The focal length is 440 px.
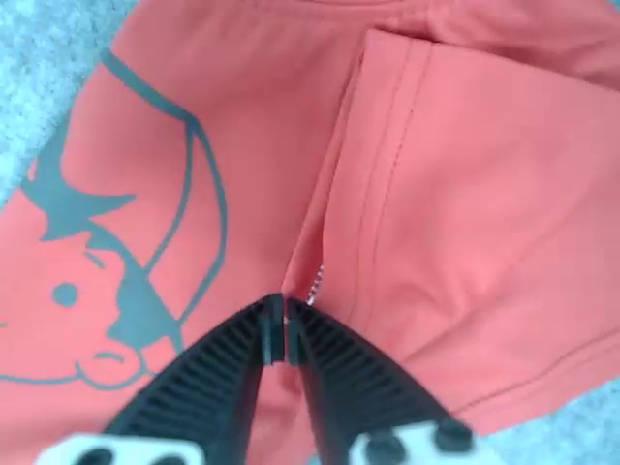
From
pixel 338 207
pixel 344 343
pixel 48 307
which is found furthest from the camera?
pixel 48 307

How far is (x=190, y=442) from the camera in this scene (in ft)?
0.258

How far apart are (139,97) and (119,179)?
1.09 inches

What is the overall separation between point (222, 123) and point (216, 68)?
15 mm

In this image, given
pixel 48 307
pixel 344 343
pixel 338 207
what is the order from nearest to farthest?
pixel 344 343 → pixel 338 207 → pixel 48 307

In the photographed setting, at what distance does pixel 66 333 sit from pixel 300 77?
0.415 ft

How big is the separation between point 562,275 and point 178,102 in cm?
13.1

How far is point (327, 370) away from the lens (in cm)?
9.9

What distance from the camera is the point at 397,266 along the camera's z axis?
0.450ft

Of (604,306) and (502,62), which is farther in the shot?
(604,306)

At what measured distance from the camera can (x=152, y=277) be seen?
0.508 ft

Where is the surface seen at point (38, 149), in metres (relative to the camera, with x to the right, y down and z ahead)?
(-0.092, -0.029, 0.149)

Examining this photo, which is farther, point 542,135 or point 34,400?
point 34,400

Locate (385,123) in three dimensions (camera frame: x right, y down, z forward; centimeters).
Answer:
(2.1, -3.1, 12.2)

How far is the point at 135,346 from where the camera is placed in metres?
0.163

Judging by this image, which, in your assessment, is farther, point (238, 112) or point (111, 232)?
point (111, 232)

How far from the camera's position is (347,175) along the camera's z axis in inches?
5.06

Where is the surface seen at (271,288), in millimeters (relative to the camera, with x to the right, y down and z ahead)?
(-12, 18, 145)

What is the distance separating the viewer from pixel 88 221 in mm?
149

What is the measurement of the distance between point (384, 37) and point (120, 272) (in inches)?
4.53

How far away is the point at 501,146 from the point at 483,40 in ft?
0.094

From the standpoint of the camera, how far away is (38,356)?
0.167 m

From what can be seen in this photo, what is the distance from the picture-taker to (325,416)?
90mm
